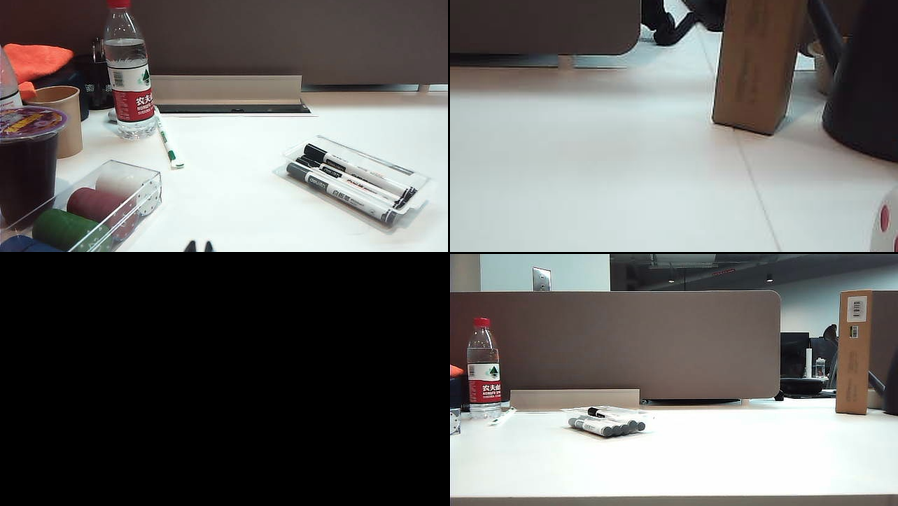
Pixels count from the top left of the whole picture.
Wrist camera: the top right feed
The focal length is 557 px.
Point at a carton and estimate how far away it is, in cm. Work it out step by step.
Pixel: (771, 3)
Edge pixels: (728, 2), (805, 11)
Size in the image = sqrt((805 - 728)**2 + (11 - 2)**2) = 78 px
Physical size ~ 7.2 cm
Distance = focal length * physical size / size in the image = 557 * 7.2 / 78 = 51.4 cm
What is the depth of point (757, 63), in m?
0.55
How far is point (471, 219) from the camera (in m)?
0.42
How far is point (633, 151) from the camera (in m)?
0.53
